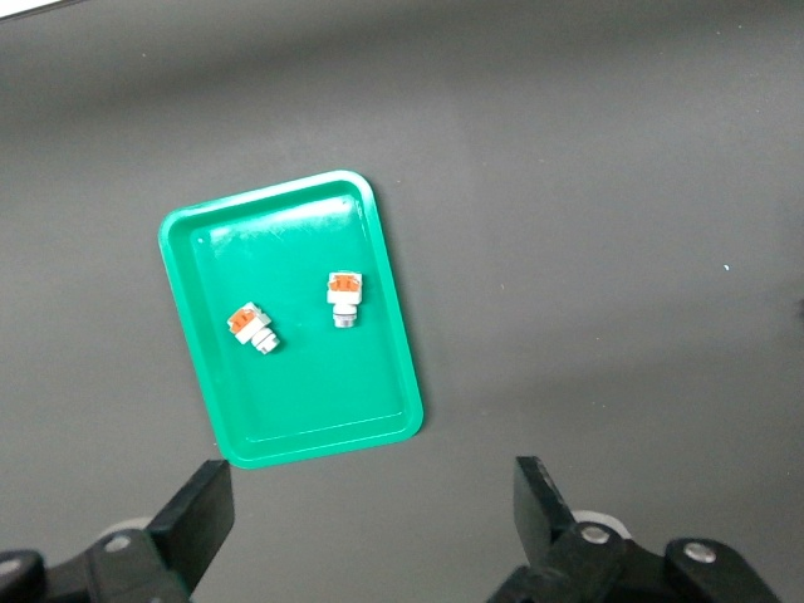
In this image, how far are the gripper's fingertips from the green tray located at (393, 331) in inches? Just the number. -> 16.2
